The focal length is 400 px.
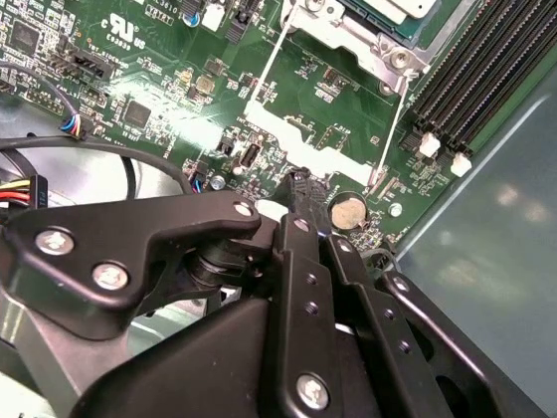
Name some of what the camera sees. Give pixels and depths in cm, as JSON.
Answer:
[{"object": "coin battery", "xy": [348, 212], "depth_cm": 21.9}, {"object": "silver cover", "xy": [350, 37], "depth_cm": 17.4}]

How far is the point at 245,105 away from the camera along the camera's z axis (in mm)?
196

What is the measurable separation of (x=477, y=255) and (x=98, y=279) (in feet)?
0.551

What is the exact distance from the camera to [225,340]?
2.89 inches

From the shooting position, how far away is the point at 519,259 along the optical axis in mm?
161

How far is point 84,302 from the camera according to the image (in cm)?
6.4

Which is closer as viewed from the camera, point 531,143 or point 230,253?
point 230,253

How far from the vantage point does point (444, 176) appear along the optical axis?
0.711 feet

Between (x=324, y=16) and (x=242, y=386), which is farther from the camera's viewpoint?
(x=324, y=16)

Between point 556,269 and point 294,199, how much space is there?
0.326 ft

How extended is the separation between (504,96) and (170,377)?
0.200 m

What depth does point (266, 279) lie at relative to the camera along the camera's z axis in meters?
0.111

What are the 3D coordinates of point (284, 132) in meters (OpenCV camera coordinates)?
(0.003, -0.039, 0.203)

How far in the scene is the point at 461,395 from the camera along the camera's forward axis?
100 millimetres

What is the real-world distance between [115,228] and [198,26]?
13.0 cm

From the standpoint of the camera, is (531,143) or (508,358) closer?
(508,358)

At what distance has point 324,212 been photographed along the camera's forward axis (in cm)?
15.3

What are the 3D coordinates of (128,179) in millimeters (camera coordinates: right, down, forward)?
(-82, -16, 215)
